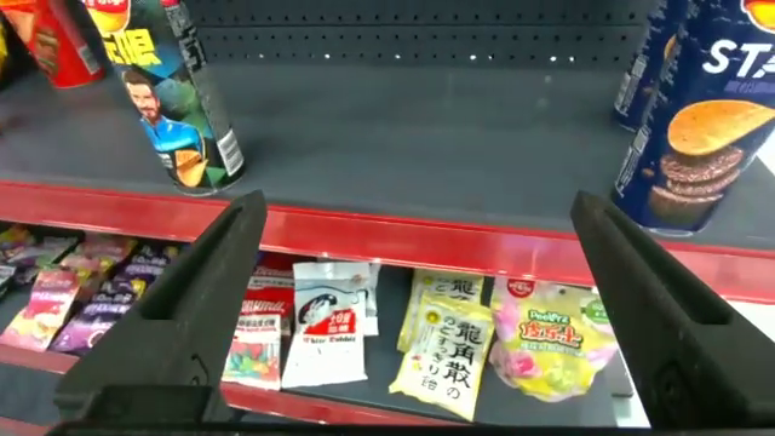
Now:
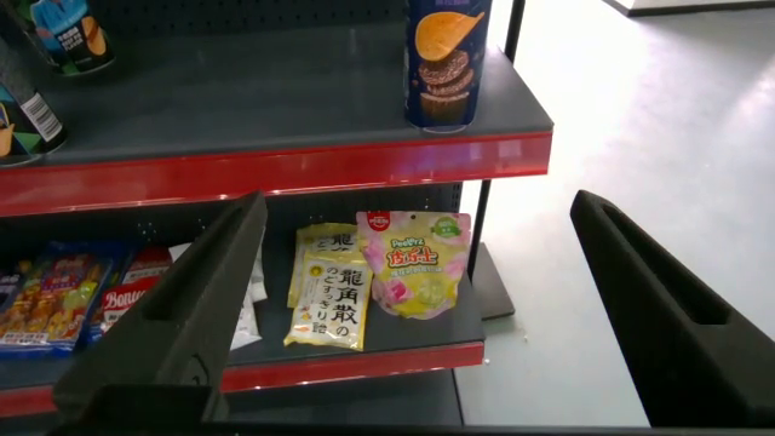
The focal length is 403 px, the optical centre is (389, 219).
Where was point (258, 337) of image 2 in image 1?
[364, 376]
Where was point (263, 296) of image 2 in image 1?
[374, 332]
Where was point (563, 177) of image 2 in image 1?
hidden
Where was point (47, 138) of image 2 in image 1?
[230, 173]
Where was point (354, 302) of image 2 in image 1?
[469, 362]
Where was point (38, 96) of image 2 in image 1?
[231, 132]
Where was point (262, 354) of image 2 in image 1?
[364, 395]
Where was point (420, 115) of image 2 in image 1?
[641, 209]
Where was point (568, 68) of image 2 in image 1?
hidden
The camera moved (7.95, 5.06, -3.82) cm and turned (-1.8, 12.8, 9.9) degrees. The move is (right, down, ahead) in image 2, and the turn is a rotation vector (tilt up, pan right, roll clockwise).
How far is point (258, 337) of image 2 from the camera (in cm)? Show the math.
In image 1: (364, 376)
Lens distortion: small
With the camera's turn undone = (364, 376) rotated by (1.8, -12.8, -9.9) degrees = (300, 376)
Shift in x = 300 - 258 = 42 px
Pixels from centre = 300 - 389 = -89 px
Depth = (focal length * move right - pixels from centre * move ahead) / shift = (403 * 7.95 - (-89) * (-3.82)) / 42 = (3203.85 - 339.98) / 42 = 2863.87 / 42 = 68.2 cm
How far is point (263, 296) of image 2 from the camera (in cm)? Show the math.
In image 1: (374, 332)
Lens distortion: small
With the camera's turn undone = (374, 332) rotated by (1.8, -12.8, -9.9) degrees = (302, 330)
Shift in x = 302 - 263 = 39 px
Pixels from centre = 302 - 389 = -87 px
Depth = (focal length * move right - pixels from centre * move ahead) / shift = (403 * 7.95 - (-87) * (-3.82)) / 39 = (3203.85 - 332.34) / 39 = 2871.51 / 39 = 73.6 cm
